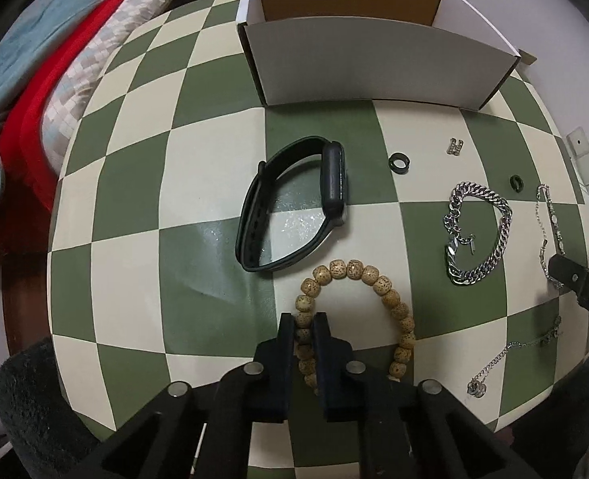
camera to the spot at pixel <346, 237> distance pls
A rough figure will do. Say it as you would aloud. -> thirteen centimetres
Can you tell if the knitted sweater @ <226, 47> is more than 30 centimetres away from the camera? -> can't see any knitted sweater
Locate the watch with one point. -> <295, 207>
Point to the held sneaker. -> not in frame
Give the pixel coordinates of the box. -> <363, 70>
